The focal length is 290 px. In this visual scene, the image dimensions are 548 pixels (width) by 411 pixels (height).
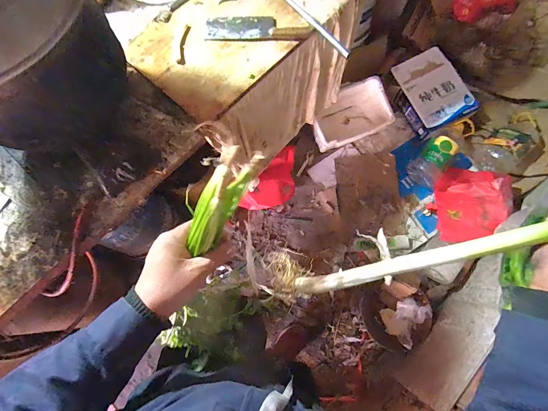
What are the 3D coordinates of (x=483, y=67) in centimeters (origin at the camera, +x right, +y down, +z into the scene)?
(100.7, -66.4, 141.5)

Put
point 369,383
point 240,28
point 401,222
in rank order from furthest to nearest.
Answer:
point 401,222 → point 369,383 → point 240,28

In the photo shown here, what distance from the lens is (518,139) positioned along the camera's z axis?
4.258 feet

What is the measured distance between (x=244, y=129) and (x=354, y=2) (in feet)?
1.682

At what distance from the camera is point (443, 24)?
1368 mm

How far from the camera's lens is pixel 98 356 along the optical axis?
1.038ft

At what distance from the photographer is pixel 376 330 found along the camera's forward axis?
1.322 meters

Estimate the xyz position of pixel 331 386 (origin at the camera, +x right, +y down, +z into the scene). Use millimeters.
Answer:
(248, 785, 1276)

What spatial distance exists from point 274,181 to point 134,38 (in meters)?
0.808

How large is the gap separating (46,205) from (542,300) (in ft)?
2.985

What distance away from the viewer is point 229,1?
32.98 inches

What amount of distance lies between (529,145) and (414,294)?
0.838 meters

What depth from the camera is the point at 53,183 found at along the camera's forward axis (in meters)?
0.712

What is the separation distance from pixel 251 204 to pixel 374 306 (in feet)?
2.423

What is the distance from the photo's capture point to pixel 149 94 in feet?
2.529

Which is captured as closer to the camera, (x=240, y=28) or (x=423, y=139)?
(x=240, y=28)

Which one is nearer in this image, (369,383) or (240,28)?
(240,28)

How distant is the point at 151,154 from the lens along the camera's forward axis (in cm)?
73.0

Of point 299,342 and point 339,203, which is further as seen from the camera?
point 339,203

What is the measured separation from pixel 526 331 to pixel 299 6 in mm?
922

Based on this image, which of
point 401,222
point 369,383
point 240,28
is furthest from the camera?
point 401,222

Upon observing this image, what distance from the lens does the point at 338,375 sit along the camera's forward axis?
4.234ft

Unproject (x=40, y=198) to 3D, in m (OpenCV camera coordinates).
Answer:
(-0.560, -0.016, 0.705)
